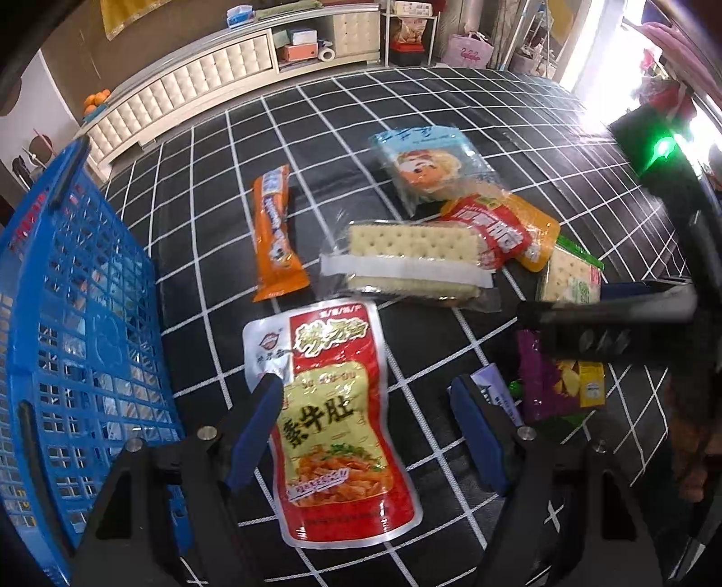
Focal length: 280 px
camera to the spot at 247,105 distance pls Approximately 26.8 centimetres.
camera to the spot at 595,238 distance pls Approximately 19.2 centimetres.
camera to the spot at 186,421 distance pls Approximately 13.9 centimetres.
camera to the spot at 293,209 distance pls Approximately 19.6 centimetres.
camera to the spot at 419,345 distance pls Approximately 15.9 centimetres.
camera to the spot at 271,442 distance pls Approximately 13.6 centimetres.
